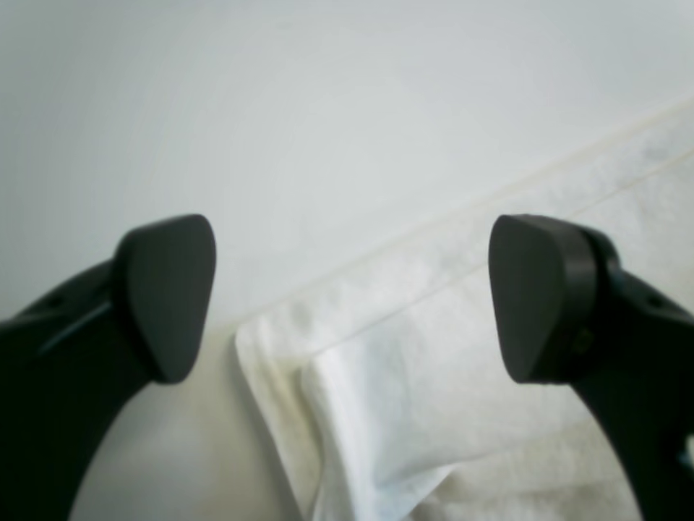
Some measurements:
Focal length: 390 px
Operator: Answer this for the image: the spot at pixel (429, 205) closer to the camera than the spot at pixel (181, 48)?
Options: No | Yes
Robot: Yes
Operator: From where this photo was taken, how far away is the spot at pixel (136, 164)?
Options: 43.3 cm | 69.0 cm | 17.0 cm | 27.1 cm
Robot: 27.1 cm
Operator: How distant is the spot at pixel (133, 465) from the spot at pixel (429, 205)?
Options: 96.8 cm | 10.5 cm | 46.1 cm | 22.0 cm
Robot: 22.0 cm
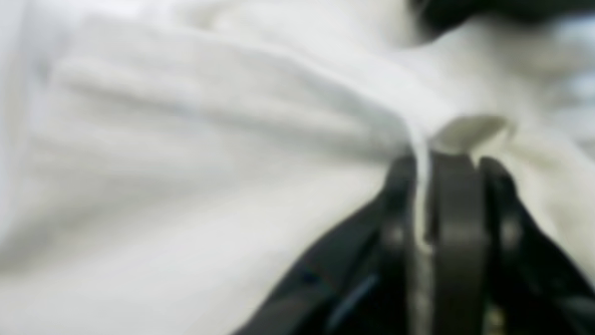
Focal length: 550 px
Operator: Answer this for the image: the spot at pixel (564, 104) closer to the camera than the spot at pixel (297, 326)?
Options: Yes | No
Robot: No
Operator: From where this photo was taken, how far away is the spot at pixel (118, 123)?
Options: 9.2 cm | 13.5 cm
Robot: 13.5 cm
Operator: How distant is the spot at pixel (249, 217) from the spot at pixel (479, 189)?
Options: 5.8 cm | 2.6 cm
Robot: 5.8 cm
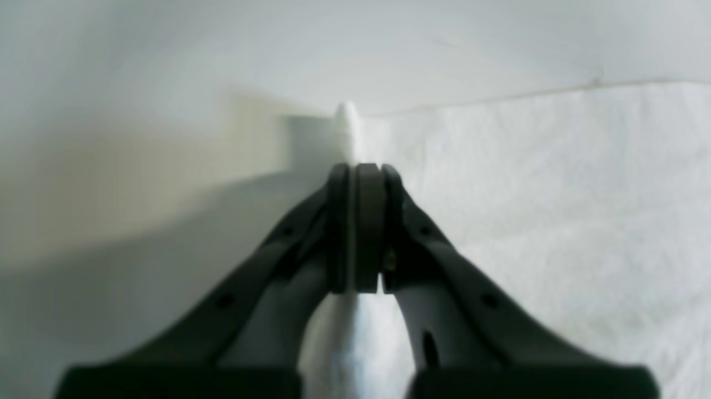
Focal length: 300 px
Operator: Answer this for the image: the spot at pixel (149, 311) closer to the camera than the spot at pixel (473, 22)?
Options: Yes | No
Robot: Yes
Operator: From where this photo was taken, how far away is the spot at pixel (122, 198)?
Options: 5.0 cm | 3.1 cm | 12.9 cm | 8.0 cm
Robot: 12.9 cm
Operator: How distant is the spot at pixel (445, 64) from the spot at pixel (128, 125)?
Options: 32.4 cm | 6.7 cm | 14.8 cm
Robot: 14.8 cm
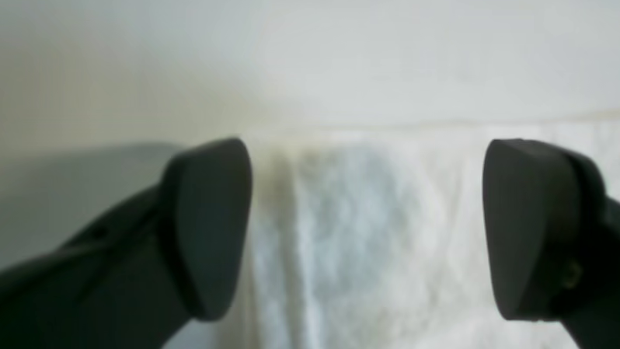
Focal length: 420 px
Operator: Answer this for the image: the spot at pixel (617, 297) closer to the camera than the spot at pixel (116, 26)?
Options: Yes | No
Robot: Yes
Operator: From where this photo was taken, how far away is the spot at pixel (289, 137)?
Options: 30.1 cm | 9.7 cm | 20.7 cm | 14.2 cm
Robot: 14.2 cm
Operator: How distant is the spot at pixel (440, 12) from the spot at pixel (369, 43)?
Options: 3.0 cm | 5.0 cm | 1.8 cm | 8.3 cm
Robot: 3.0 cm
